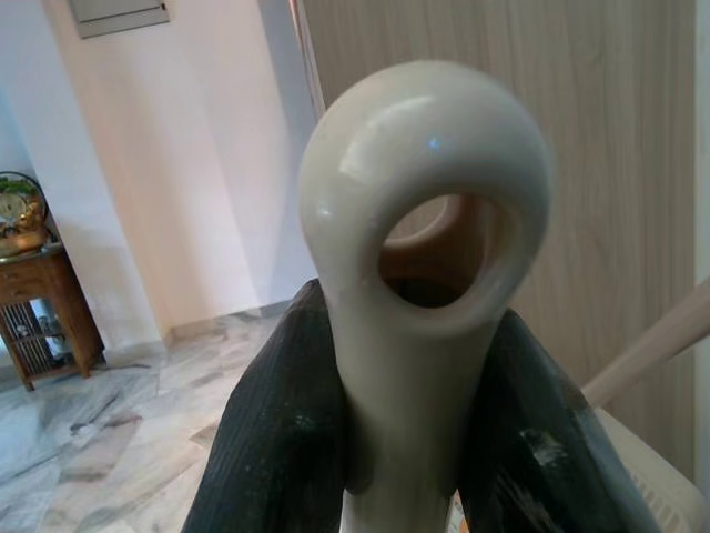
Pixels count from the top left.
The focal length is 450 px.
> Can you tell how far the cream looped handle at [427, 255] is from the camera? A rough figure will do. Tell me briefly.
7 cm.
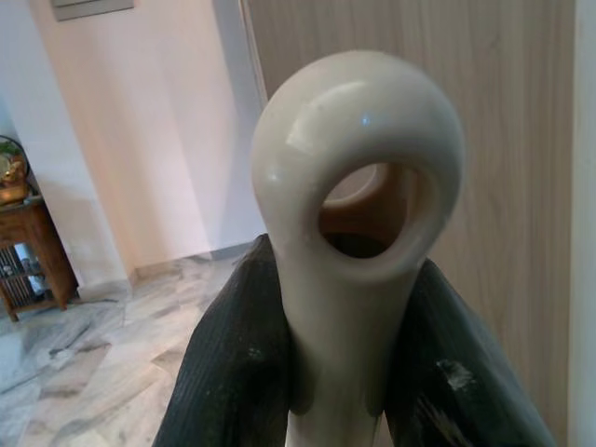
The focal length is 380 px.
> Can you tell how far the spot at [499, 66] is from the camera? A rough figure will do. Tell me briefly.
54 cm.
